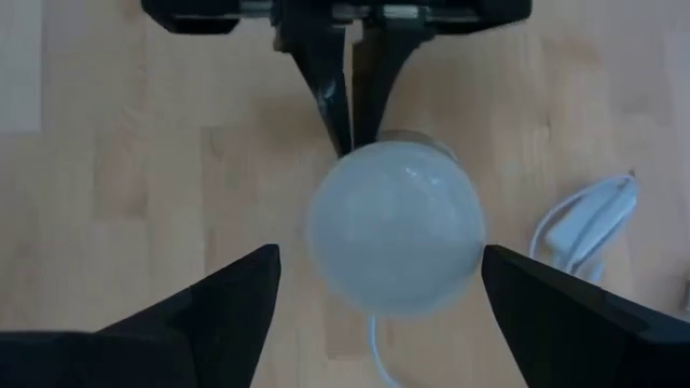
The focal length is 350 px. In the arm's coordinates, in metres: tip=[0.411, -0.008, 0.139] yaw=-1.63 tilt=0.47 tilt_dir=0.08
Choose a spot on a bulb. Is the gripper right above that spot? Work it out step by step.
Bulb: at (394, 226)
Spot straight below the gripper: (382, 256)
Error right in the picture: about 0.003 m
Error up in the picture: about 0.009 m
Picture right, in the arm's axes = (cos(yaw), sin(yaw)) = (cos(-1.63), sin(-1.63)) = (-0.059, -0.998)
Picture up, in the arm's axes = (-sin(yaw), cos(yaw)) = (0.998, -0.059)
Move = error right * picture right + error up * picture up = 0.003 * (-0.059, -0.998) + 0.009 * (0.998, -0.059) = (0.009, -0.004) m
Goal = tip + move = (0.411, -0.008) + (0.009, -0.004) = (0.420, -0.012) m
Length of the move = sqrt(0.009^2 + (-0.004)^2) = 0.010 m
Lined up (within 0.02 m)? 0.010 < 0.02, so yes
